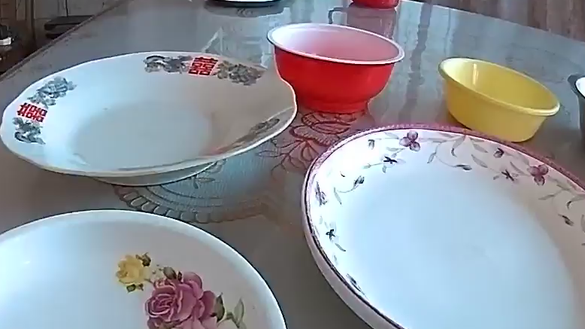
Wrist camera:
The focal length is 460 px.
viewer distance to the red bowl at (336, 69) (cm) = 33
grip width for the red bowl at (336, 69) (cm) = 9
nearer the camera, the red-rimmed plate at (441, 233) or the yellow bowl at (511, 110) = red-rimmed plate
